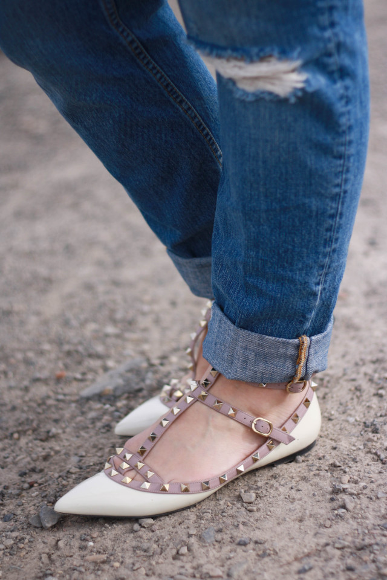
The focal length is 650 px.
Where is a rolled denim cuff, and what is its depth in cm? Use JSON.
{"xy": [261, 353], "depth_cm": 56.4}
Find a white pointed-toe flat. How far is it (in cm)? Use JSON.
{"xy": [190, 493], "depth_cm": 59.7}
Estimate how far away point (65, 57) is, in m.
0.554
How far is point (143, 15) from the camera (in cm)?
56.0
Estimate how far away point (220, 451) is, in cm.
60.7
